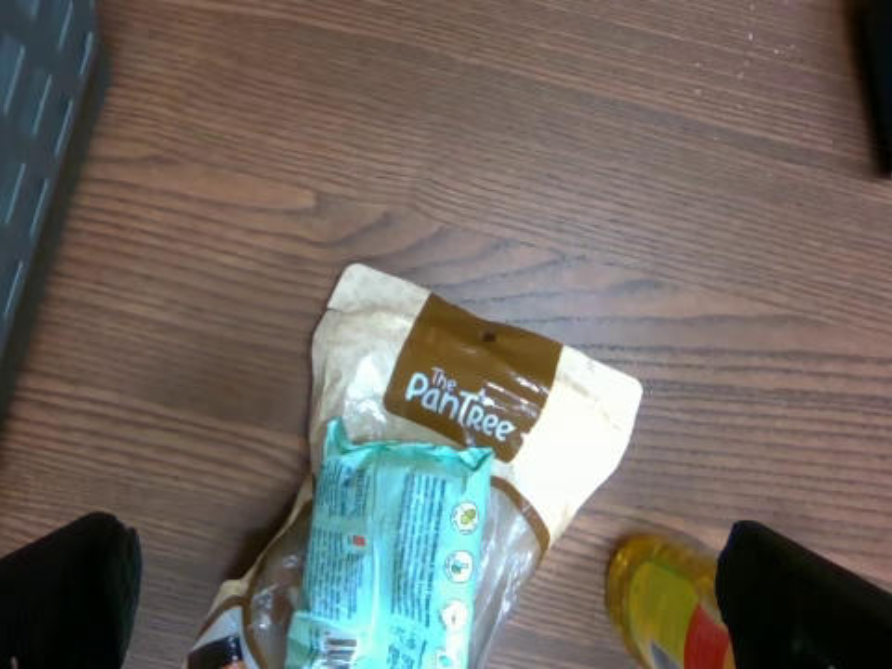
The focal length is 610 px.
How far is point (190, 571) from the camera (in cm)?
29.3
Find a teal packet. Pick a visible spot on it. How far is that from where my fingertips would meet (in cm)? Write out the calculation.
Where the fingertips would meet: at (413, 550), depth ≈ 9.5 cm
Teal packet: at (385, 606), depth ≈ 24.5 cm
Ahead = object depth - fingertip depth = 24.5 - 9.5 = 15.0 cm
Right of the fingertips ≈ -1.3 cm
Down from the fingertips ≈ 7.6 cm
Total distance = sqrt(ahead^2 + right^2 + down^2) = sqrt(15.0^2 + (-1.3)^2 + 7.6^2) = 16.9 cm
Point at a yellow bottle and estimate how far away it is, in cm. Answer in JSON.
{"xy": [662, 601], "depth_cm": 25.4}
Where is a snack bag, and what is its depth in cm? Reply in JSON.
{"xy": [439, 378], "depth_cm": 27.1}
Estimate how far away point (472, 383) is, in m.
0.270
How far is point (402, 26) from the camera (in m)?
0.318
